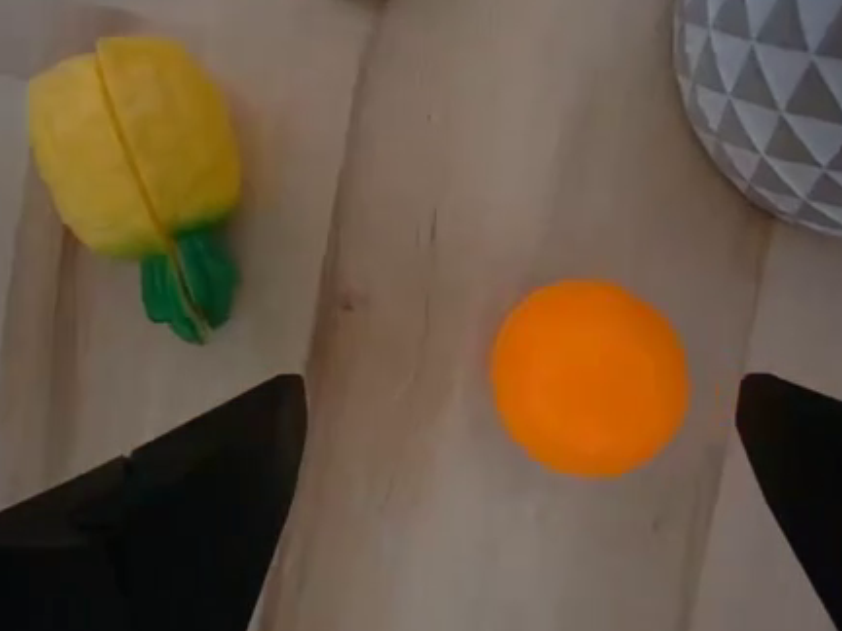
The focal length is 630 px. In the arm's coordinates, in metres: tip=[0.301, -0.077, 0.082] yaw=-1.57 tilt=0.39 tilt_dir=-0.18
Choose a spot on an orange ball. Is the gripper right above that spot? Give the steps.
Orange ball: at (593, 376)
Going straight down, the gripper lands at: (491, 379)
Gap right in the picture ≈ 0.024 m
Gap up in the picture ≈ 0.002 m
Picture right, in the arm's axes = (cos(yaw), sin(yaw)) = (cos(-1.57), sin(-1.57)) = (0.001, -1.000)
Picture up, in the arm's axes = (-sin(yaw), cos(yaw)) = (1.000, 0.001)
Move = gap right · picture right + gap up · picture up = 0.024 · (0.001, -1.000) + 0.002 · (1.000, 0.001) = (0.002, -0.024) m
Target = tip + move = (0.301, -0.077) + (0.002, -0.024) = (0.303, -0.101) m
Distance to move = √(0.002² + (-0.024)²) = 0.024 m
Lined up (within 0.02 m)? 0.024 ≥ 0.02, so no
